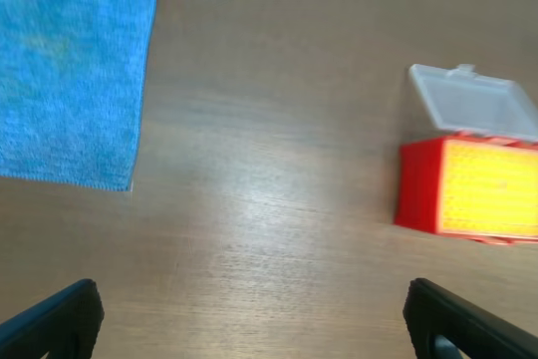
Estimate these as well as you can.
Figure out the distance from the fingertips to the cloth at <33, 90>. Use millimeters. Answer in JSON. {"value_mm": 271}
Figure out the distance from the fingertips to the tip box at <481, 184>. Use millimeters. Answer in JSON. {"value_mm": 279}
